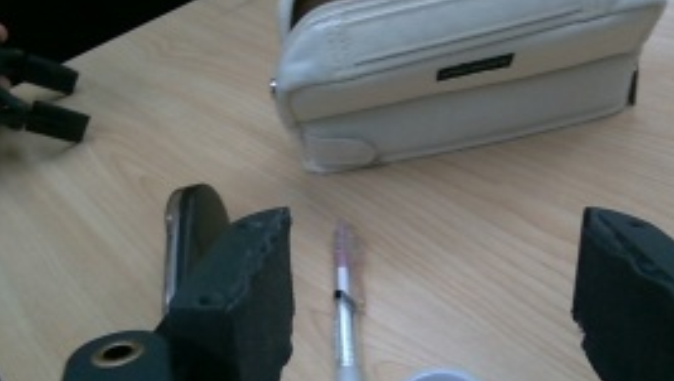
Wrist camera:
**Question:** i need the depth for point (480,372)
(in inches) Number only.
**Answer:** 8.9

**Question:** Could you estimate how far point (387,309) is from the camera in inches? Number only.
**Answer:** 10.3

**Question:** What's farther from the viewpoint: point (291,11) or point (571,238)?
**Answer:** point (291,11)

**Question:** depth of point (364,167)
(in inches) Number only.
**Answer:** 13.7

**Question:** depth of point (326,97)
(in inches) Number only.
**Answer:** 11.2

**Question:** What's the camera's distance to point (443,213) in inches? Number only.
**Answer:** 11.9

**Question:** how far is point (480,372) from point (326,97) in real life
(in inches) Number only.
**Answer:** 6.0

